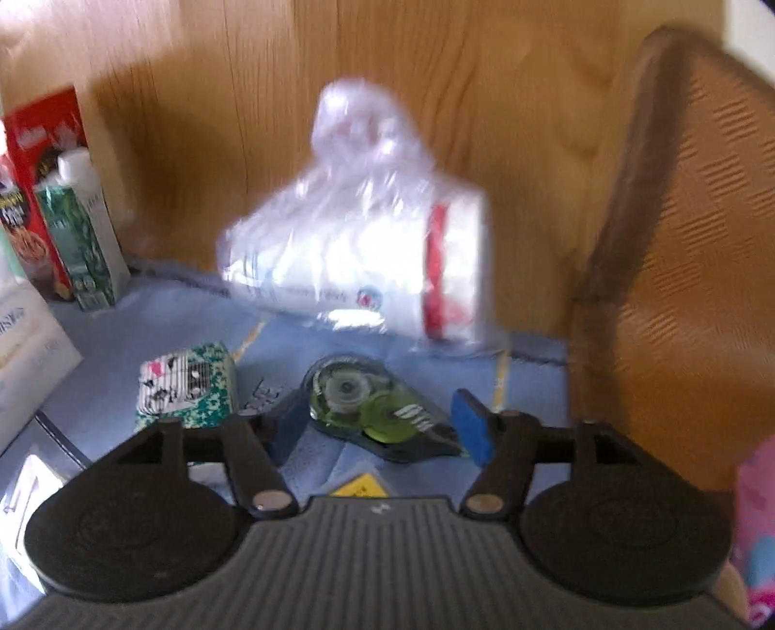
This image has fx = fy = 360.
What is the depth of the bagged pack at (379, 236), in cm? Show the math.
Real size ≈ 11.3 cm
Edge pixels: (351, 330), (413, 124)
Size in the image = √((413 - 351)² + (330 - 124)²) = 215 px
Distance = focal length × real size / size in the image = 360 × 11.3 / 215 = 18.9 cm
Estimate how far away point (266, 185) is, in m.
0.273
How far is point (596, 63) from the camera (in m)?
0.152
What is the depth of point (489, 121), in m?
0.202
